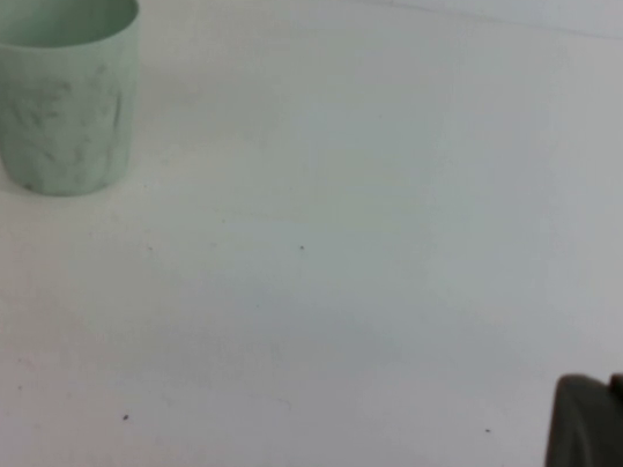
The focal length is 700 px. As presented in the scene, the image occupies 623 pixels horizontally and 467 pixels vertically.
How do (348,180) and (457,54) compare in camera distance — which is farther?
(457,54)

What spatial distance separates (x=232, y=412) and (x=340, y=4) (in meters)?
0.382

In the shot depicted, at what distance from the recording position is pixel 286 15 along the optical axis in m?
0.530

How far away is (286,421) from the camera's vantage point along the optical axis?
27.6 cm

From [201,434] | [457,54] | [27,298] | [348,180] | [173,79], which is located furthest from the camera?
[457,54]

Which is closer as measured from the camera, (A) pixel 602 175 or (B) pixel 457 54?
(A) pixel 602 175

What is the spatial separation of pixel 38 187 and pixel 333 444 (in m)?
0.188

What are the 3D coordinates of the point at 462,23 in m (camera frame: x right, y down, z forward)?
(0.122, -0.169, 0.565)

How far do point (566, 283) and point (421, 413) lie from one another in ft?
0.398

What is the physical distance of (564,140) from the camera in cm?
46.0

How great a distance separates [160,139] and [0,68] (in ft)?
0.378

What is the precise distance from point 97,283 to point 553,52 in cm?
40.5

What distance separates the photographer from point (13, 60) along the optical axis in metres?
0.285

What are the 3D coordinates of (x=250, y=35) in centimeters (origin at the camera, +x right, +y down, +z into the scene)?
(-4.3, -14.1, 50.1)

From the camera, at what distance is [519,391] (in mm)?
304

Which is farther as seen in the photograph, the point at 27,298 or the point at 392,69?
the point at 392,69

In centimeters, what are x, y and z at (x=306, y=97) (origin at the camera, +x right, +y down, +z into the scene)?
(-0.3, -8.8, 45.3)

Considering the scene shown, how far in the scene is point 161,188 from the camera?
36.6 cm

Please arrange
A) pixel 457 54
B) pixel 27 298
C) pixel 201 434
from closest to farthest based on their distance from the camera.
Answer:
pixel 201 434, pixel 27 298, pixel 457 54

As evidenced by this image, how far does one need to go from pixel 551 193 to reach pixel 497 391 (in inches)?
6.21

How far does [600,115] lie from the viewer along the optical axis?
0.490 meters

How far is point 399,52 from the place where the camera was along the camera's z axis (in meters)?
0.516

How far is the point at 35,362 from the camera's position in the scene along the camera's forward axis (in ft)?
0.914
